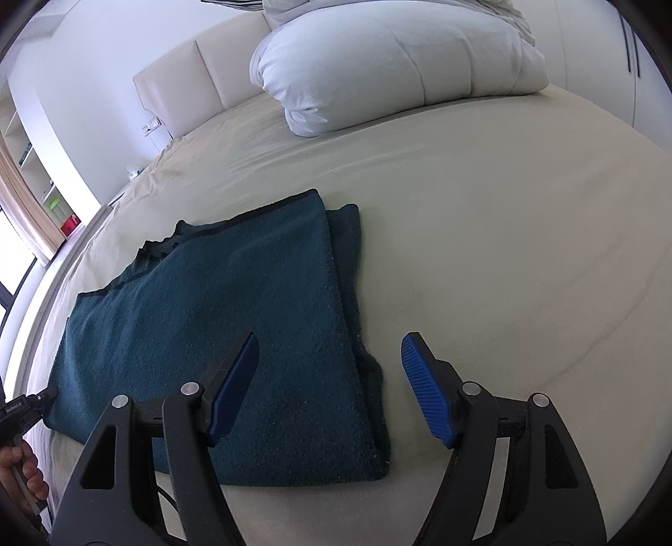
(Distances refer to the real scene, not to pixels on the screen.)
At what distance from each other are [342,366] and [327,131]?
1.458ft

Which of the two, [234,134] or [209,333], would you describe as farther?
[234,134]

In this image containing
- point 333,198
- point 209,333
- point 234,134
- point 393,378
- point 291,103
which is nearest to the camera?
point 393,378

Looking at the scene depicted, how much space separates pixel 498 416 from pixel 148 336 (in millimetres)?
302

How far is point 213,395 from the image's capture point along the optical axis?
65mm

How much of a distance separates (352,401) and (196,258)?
24.5cm

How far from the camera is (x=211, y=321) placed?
214 mm

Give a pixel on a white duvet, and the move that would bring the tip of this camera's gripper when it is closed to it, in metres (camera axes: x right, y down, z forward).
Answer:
(399, 63), offset (0.137, -0.431, 0.234)

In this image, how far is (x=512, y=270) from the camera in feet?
0.536

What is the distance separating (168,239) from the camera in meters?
0.360

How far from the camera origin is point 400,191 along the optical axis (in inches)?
10.55

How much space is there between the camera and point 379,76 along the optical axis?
1.255 ft

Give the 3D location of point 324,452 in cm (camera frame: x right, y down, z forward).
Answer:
(-0.2, 9.8, 11.3)

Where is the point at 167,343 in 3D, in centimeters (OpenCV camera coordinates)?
(-15.6, 7.3, 21.1)

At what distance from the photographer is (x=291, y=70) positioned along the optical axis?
1.179 feet

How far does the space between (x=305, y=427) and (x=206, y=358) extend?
106 mm

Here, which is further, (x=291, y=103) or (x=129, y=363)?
(x=291, y=103)

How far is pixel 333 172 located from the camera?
33.6cm
